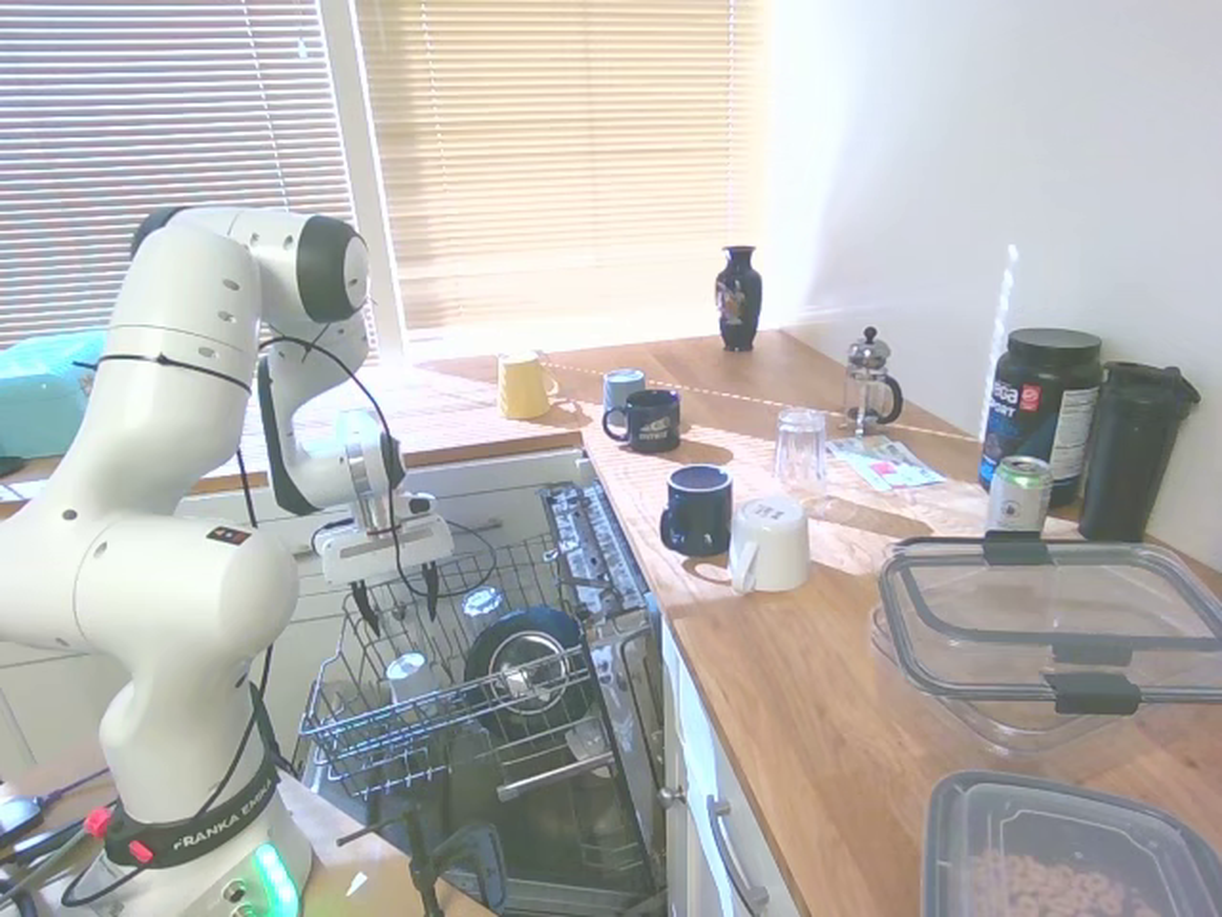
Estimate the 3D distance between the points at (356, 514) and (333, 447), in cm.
13.9
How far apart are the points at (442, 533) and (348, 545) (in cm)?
14.0
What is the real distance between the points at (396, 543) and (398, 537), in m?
0.009
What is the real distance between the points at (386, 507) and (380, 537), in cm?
5.7
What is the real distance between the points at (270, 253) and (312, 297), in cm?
5.1
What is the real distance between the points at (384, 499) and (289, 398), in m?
0.27
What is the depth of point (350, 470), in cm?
102.7
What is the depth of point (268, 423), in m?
0.94
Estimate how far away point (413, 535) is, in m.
1.18
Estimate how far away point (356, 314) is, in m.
0.87
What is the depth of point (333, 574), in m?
1.13
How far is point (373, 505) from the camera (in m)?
1.13
